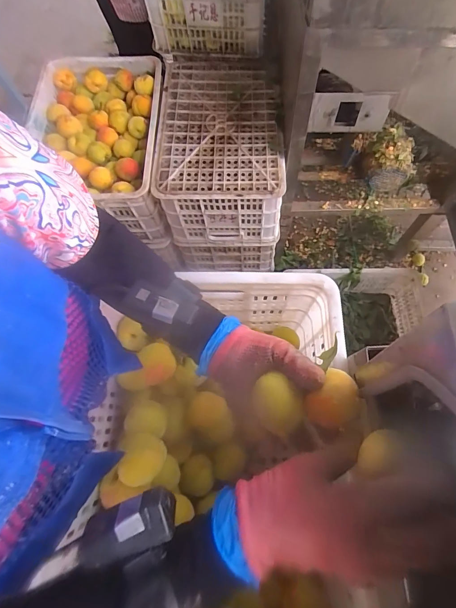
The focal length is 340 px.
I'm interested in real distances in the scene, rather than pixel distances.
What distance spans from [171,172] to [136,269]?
1.900ft

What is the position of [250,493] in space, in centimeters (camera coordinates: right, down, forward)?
(2.0, 15.1, 30.0)

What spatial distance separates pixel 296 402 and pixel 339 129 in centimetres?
73.4

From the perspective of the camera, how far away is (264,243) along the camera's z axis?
107.0 cm

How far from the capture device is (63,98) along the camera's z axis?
1053mm

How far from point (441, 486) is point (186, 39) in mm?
1163

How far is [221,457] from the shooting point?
2.017ft

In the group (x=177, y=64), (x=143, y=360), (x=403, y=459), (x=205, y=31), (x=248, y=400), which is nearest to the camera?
(x=403, y=459)

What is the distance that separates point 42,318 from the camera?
0.254 meters

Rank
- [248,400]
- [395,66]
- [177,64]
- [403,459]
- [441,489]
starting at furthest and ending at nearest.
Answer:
1. [177,64]
2. [395,66]
3. [248,400]
4. [403,459]
5. [441,489]

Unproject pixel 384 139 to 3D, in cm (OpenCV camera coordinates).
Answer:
(47.5, -50.2, 93.0)

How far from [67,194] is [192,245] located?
0.810 meters

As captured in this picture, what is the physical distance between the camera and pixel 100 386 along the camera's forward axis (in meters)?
0.321

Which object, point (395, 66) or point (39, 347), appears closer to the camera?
point (39, 347)

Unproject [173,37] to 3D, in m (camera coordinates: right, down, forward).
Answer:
(-0.163, -0.789, 0.921)

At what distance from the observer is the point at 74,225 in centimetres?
31.1

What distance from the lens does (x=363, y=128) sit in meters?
0.762

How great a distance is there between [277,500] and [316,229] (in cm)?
141.7

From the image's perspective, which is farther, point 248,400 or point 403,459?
point 248,400

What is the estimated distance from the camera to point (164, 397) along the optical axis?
0.622 meters

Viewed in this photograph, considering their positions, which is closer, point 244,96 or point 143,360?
point 143,360

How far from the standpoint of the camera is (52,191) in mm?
274

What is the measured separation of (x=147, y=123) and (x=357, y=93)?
59.3cm
